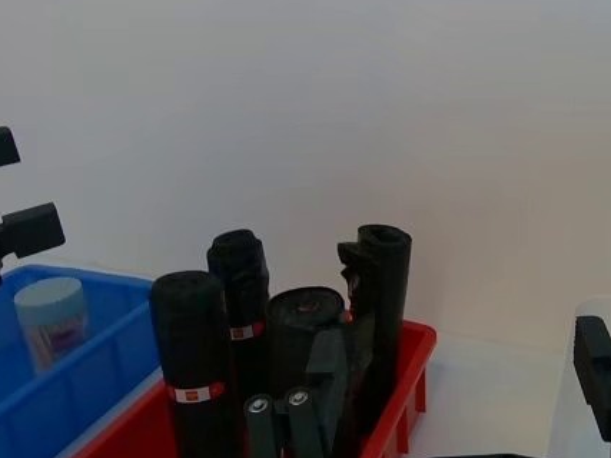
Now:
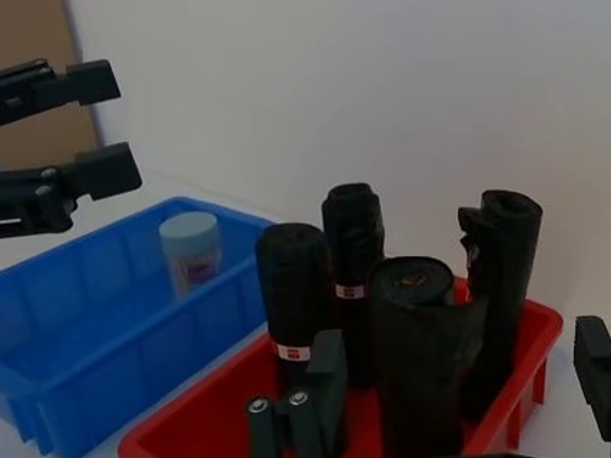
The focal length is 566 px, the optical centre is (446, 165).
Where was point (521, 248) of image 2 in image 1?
[396, 272]
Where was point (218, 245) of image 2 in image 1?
[84, 309]
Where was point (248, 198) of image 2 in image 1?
[105, 259]
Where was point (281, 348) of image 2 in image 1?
[178, 392]
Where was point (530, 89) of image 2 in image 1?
[390, 134]
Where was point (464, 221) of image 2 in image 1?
[343, 254]
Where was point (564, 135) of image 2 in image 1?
[423, 172]
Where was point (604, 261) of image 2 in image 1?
[466, 279]
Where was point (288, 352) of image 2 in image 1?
[186, 395]
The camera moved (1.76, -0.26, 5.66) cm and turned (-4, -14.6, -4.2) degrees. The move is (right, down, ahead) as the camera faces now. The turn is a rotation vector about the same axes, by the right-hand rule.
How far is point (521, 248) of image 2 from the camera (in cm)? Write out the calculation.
Same point in image 1: (396, 272)
Lens distortion: small
With the camera's turn undone = (396, 272) rotated by (4, 14.6, 4.2) degrees = (535, 233)
Shift in y = 233 - 248 = -15 px
Pixels from centre = 233 - 165 = 68 px
Depth = (focal length · move down - pixels from centre · move ahead) / shift = (566 · (-0.26) - 68 · 5.66) / (-15) = (-147.16 - 384.88) / (-15) = -532.04 / (-15) = 35.5 cm
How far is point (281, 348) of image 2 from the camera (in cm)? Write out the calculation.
Same point in image 1: (178, 392)
Lens distortion: small
With the camera's turn undone = (178, 392) rotated by (4, 14.6, 4.2) degrees = (330, 318)
Shift in x = 330 - 281 = 49 px
Pixels from centre = 330 - 446 = -116 px
Depth = (focal length · move right - pixels from centre · move ahead) / shift = (566 · 1.76 - (-116) · 5.66) / 49 = (996.16 - (-656.56)) / 49 = 1652.72 / 49 = 33.7 cm
